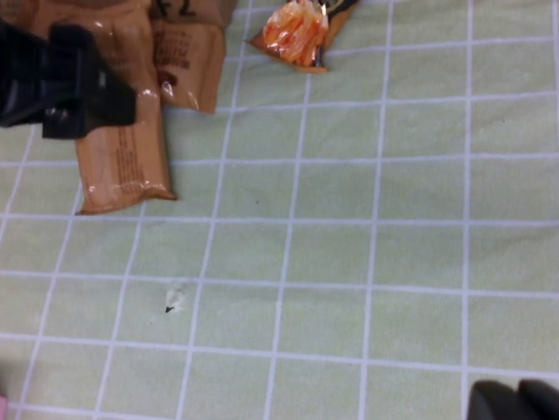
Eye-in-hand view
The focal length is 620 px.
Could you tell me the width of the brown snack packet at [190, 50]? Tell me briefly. I'd put it at 0.042m.
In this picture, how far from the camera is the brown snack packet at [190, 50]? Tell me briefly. Roughly 0.404m.
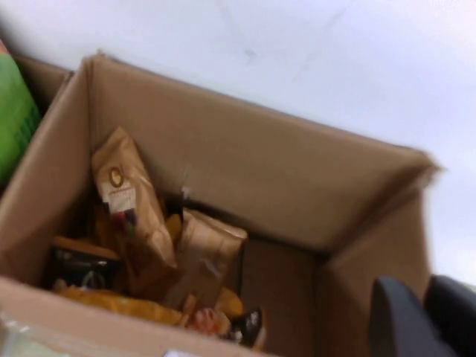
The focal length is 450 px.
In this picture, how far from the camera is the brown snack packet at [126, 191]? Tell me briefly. Roughly 0.417m.
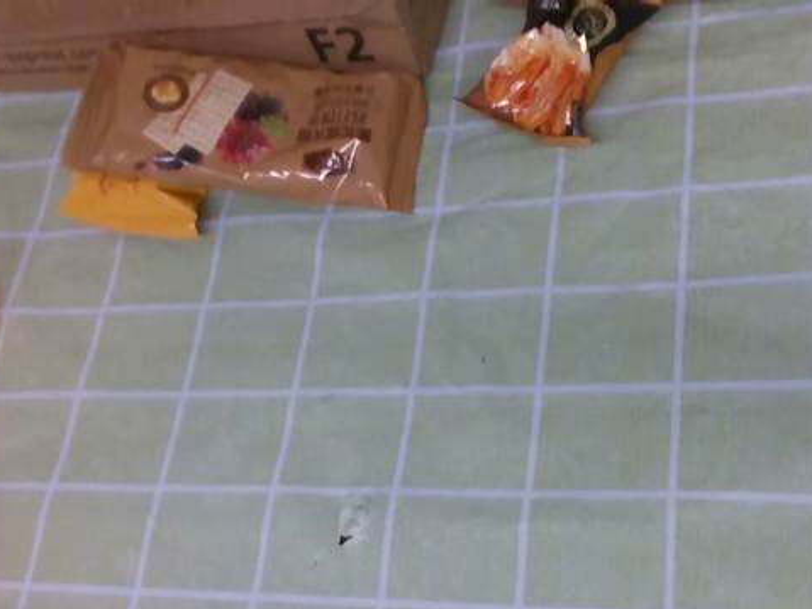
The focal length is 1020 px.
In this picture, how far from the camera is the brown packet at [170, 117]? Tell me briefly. Roughly 0.416m.
